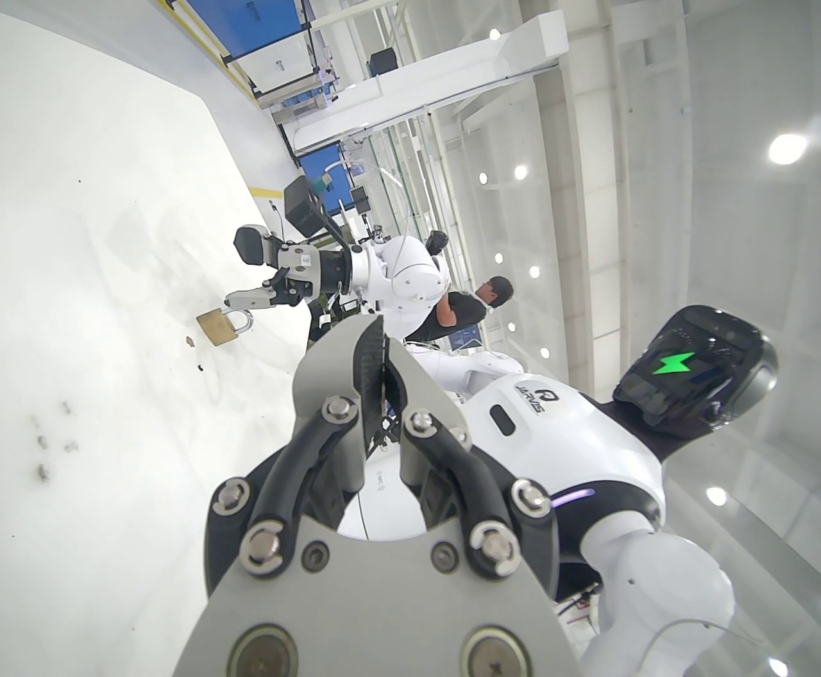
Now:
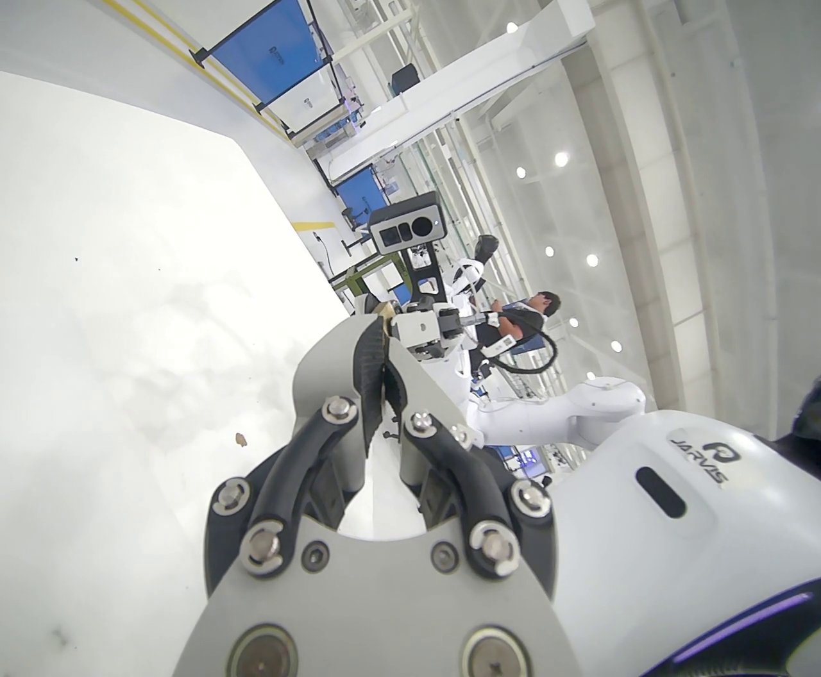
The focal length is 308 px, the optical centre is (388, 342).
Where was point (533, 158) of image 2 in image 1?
[496, 166]
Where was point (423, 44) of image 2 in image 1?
[406, 30]
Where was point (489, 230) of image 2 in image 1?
[446, 229]
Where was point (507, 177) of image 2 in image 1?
[470, 180]
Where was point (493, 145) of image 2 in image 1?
[461, 147]
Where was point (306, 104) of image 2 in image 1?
[278, 66]
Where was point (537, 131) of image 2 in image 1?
[502, 141]
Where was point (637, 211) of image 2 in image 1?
[576, 231]
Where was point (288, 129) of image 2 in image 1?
[255, 88]
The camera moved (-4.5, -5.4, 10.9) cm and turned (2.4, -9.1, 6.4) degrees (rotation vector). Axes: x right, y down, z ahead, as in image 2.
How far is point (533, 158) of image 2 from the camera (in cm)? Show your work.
In image 1: (496, 166)
Lens distortion: small
Corrected for the turn = (496, 166) rotated by (-2.4, 9.1, -6.4) degrees = (530, 158)
Shift in x = 530 − 533 = -3 px, too small to triangulate
Depth ≈ 447.2 cm
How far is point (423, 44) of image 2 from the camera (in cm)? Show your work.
In image 1: (406, 30)
Lens distortion: too large to triangulate
Depth ≈ 419.5 cm
